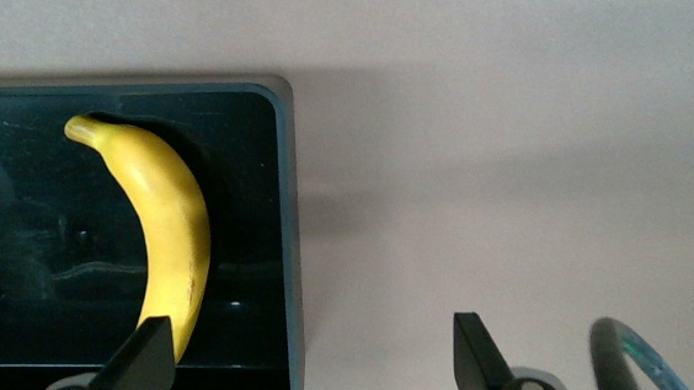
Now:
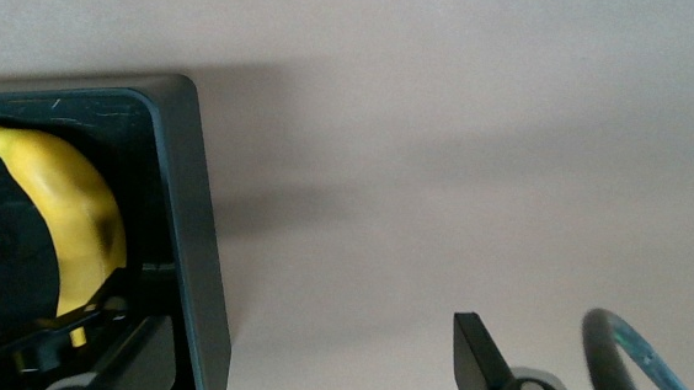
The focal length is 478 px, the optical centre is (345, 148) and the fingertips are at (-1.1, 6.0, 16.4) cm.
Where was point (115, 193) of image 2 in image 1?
[203, 193]
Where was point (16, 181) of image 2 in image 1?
[113, 176]
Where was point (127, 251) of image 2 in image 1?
[210, 251]
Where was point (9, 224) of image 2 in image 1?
[97, 219]
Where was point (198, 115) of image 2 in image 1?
[293, 116]
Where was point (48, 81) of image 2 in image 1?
[151, 77]
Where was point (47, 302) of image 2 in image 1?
[130, 298]
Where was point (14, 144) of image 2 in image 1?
[113, 139]
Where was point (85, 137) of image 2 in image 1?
[177, 135]
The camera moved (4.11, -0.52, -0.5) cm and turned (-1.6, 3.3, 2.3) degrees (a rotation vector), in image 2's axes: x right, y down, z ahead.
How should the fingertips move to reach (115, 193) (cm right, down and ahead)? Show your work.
Same point in image 1: (203, 193)
Lens distortion: small
With the camera's turn undone = (203, 193) rotated by (1.6, -3.3, -2.3) degrees = (175, 187)
Parallax in x = 175 - 115 = 60 px
Pixels from centre = 175 - 345 = -170 px
Depth = (focal length * move right - pixels from centre * move ahead) / parallax = (478 * 4.11 - (-170) * (-0.5)) / 60 = (1964.58 - 85) / 60 = 1879.58 / 60 = 31.3 cm
Right of the camera = (x - centre x) * depth / focal length = (115 - 345) * 31.3 / 478 = -15.1 cm
Down from the camera = (y - centre y) * depth / focal length = (193 - 148) * 31.3 / 478 = 2.9 cm
From the fingertips = (right, down, depth) - fingertips = (-15.1, 2.9, 31.3) - (-1.1, 6.0, 16.4) = (-14.0, -3.1, 14.9) cm
Between the fingers? no
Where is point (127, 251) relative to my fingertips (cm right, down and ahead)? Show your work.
Same point in image 1: (210, 251)
Lens distortion: small
With the camera's turn undone = (210, 251) rotated by (1.6, -3.3, -2.3) degrees = (185, 245)
Parallax in x = 185 - 127 = 58 px
Pixels from centre = 185 - 345 = -160 px
Depth = (focal length * move right - pixels from centre * move ahead) / parallax = (478 * 4.11 - (-160) * (-0.5)) / 58 = (1964.58 - 80) / 58 = 1884.58 / 58 = 32.5 cm
Right of the camera ≈ -14.9 cm
Down from the camera ≈ 7.1 cm
From the fingertips = (right, down, depth) - fingertips = (-14.9, 7.1, 32.5) - (-1.1, 6.0, 16.4) = (-13.8, 1.1, 16.1) cm
Between the fingers? no
